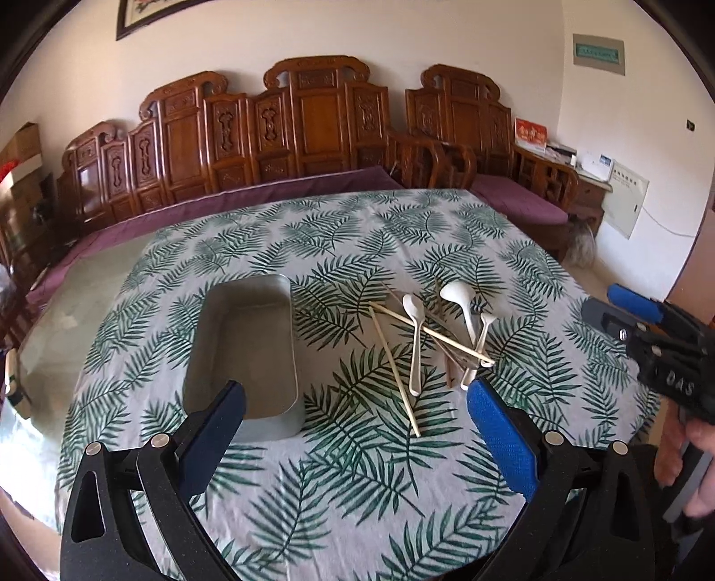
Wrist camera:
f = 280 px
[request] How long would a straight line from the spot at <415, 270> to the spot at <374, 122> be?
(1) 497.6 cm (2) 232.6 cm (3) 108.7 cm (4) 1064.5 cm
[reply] (3) 108.7 cm
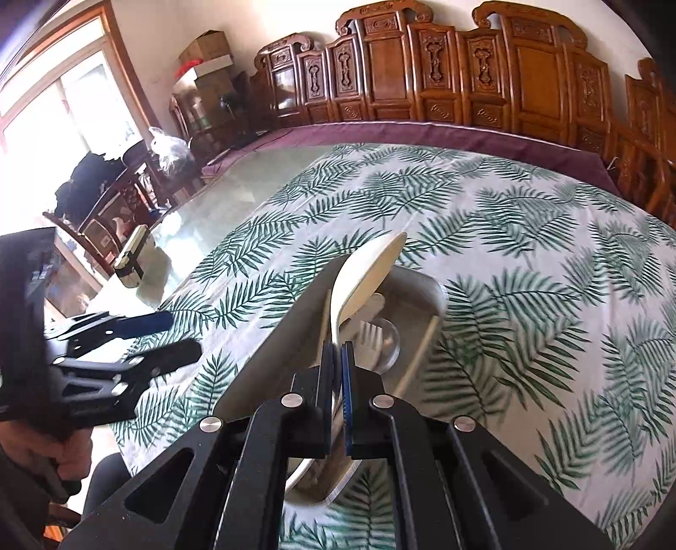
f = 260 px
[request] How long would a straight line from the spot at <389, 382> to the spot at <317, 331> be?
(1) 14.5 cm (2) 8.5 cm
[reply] (2) 8.5 cm
